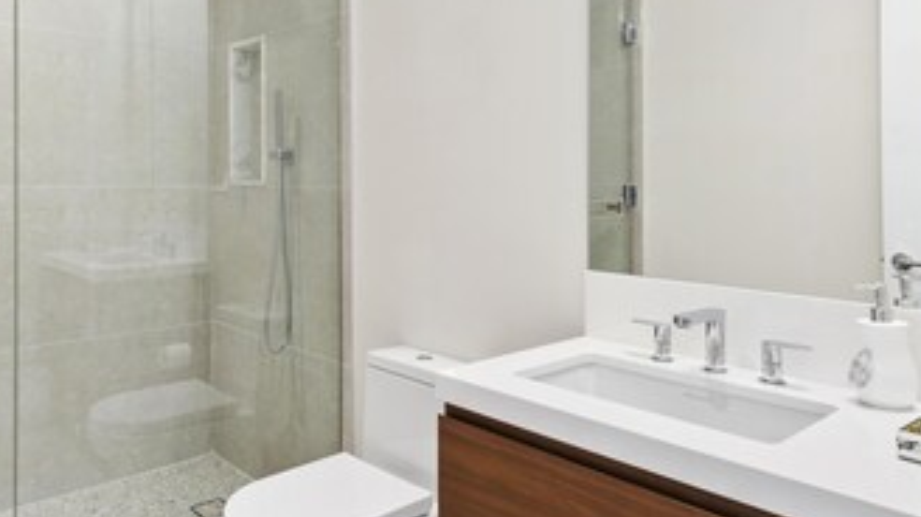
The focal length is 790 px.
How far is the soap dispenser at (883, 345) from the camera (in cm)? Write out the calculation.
Edge pixels: (883, 280), (883, 409)
Physical span: about 21.1 cm
Apparent span = 409 - 280 = 129 px
Distance = focal length * physical span / apparent span = 790 * 21.1 / 129 = 129.2 cm
